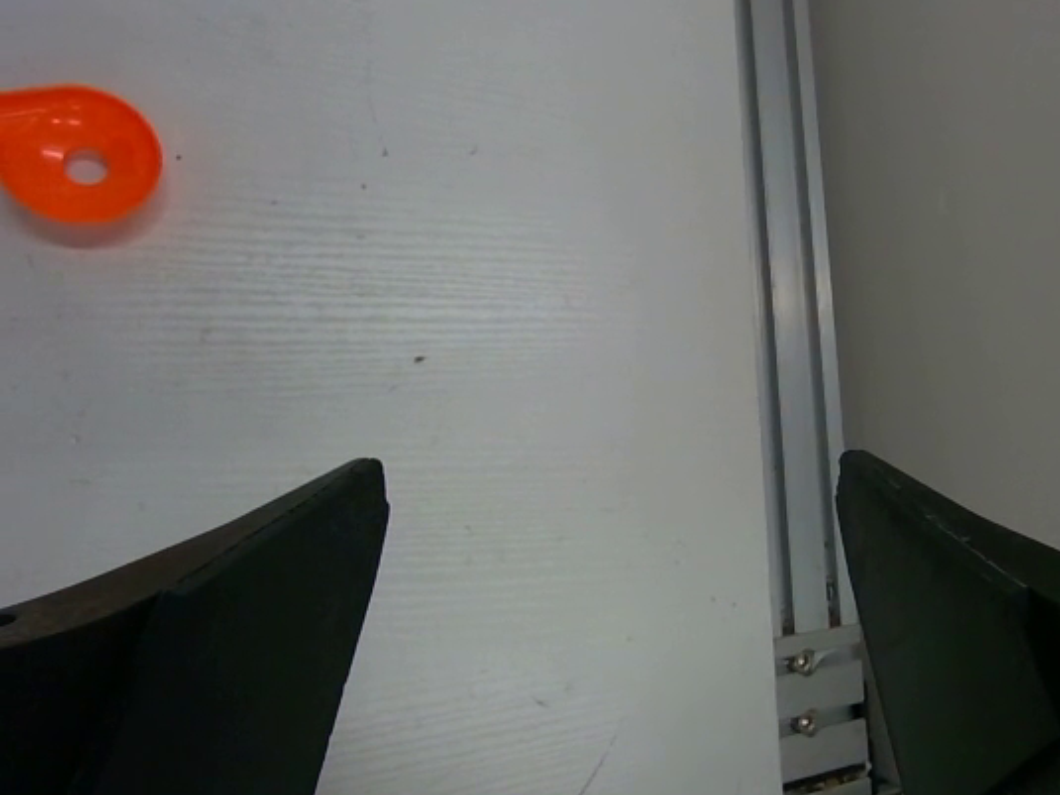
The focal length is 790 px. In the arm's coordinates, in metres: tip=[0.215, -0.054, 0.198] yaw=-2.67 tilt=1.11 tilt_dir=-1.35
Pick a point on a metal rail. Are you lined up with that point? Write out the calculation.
Metal rail: pixel (781, 286)
Spot straight below the gripper: (428, 495)
Error right in the image ~ 0.182 m
Error up in the image ~ 0.109 m
Image right, in the arm's axes = (cos(yaw), sin(yaw)) = (cos(-2.67), sin(-2.67)) = (-0.891, -0.454)
Image up, in the arm's axes = (-sin(yaw), cos(yaw)) = (0.454, -0.891)
Move = error right * image right + error up * image up = 0.182 * (-0.891, -0.454) + 0.109 * (0.454, -0.891) = (-0.113, -0.180) m
Goal = tip + move = (0.215, -0.054) + (-0.113, -0.180) = (0.102, -0.234) m
Distance to move = sqrt((-0.113)**2 + (-0.180)**2) = 0.213 m
Lined up (within 0.02 m)? 0.213 >= 0.02, so no
